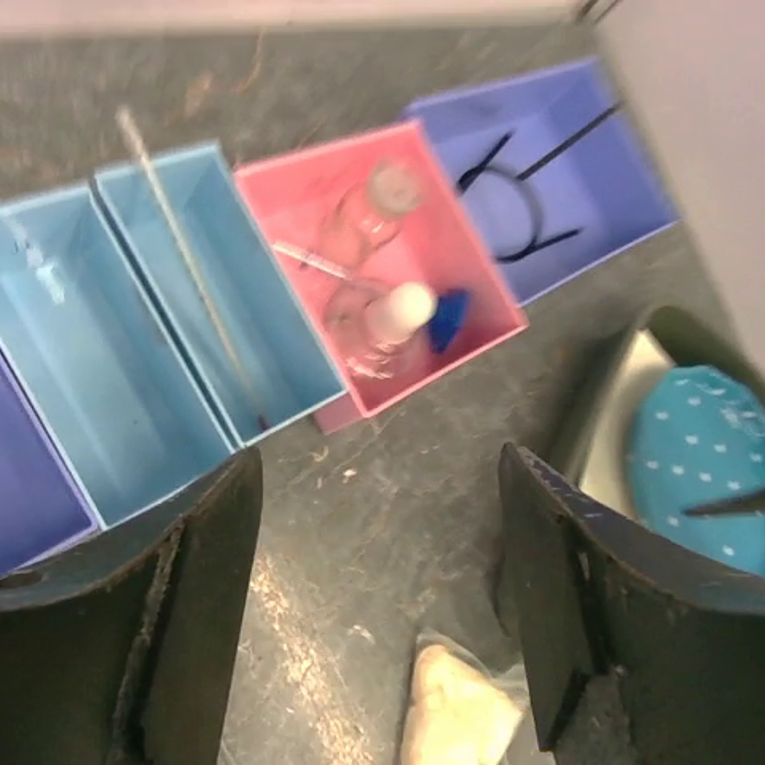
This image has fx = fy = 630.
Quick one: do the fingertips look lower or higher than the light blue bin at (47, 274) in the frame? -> In the frame, the fingertips appear lower than the light blue bin at (47, 274).
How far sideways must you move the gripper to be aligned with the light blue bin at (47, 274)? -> About 203 mm left, I think.
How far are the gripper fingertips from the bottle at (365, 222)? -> The gap is 301 mm.
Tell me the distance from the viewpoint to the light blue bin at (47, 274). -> Estimated at 375 mm.
